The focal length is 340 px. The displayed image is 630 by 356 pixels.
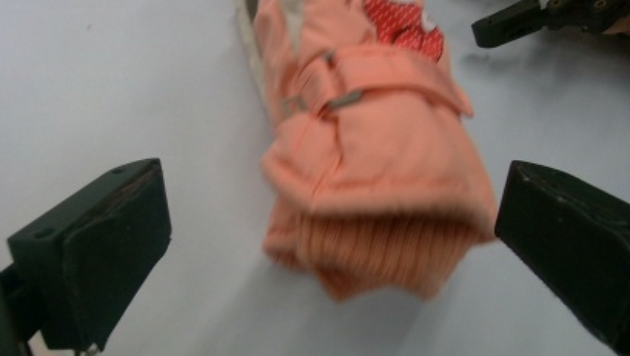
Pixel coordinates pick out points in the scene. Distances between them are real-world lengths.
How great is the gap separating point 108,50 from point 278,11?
148 mm

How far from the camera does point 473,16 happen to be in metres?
0.285

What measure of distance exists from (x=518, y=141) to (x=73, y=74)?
300 millimetres

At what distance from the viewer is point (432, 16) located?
0.275 metres

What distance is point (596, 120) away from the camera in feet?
0.840

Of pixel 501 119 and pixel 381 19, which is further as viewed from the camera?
pixel 501 119

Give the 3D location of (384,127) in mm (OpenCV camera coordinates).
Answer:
(23, -17, 109)

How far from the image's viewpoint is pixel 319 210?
0.341 feet

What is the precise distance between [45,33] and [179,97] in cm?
10.2

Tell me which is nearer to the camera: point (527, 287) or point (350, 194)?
point (350, 194)

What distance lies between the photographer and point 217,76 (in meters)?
0.222

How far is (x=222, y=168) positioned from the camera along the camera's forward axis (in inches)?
7.70

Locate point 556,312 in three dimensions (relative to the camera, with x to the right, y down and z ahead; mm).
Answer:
(137, 76, 189)

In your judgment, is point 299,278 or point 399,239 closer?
point 399,239

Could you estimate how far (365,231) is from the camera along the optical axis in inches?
4.37

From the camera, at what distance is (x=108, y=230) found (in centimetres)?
6.1

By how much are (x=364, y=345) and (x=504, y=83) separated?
218mm

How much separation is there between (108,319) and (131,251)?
0.043ft

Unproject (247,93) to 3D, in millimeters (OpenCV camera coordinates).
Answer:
(-45, -56, 220)

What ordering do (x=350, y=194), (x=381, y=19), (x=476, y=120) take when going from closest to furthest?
(x=350, y=194)
(x=381, y=19)
(x=476, y=120)

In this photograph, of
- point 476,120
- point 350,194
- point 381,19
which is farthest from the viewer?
point 476,120

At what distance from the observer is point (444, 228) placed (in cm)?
11.4

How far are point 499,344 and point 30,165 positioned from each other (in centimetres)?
27.2
